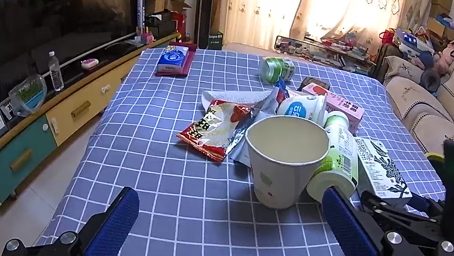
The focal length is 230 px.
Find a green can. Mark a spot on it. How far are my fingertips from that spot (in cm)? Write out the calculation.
Where the fingertips would meet: at (227, 186), depth ≈ 13.1 cm
Green can: at (276, 69), depth ≈ 47.1 cm
Forward = object depth - fingertip depth = 47.1 - 13.1 = 34.0 cm
Right of the fingertips ≈ 10.4 cm
Down from the fingertips ≈ -15.9 cm
Distance = sqrt(forward^2 + right^2 + down^2) = sqrt(34.0^2 + 10.4^2 + (-15.9)^2) = 38.9 cm
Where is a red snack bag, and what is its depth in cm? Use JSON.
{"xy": [215, 128], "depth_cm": 31.7}
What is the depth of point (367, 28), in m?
2.303
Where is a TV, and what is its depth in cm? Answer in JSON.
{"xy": [53, 14], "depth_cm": 98.6}
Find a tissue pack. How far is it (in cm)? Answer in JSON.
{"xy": [173, 60], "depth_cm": 45.9}
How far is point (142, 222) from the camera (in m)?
0.207
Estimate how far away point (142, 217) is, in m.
0.212
